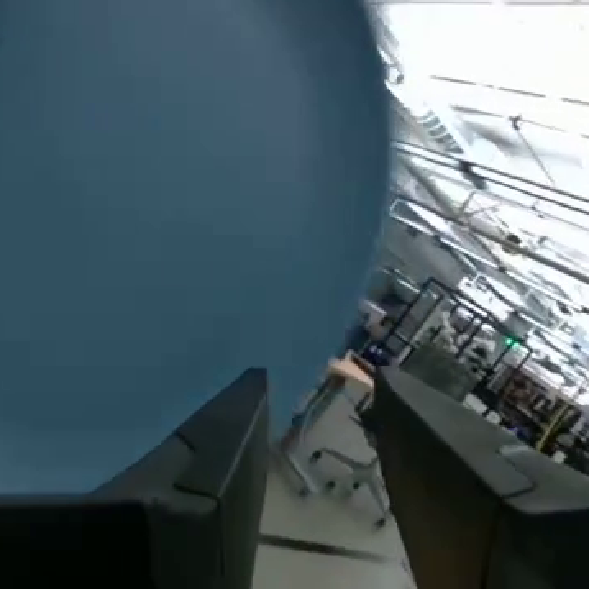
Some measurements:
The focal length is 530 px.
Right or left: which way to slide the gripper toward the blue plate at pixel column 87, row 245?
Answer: left
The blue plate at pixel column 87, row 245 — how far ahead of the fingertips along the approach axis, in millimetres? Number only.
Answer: 118
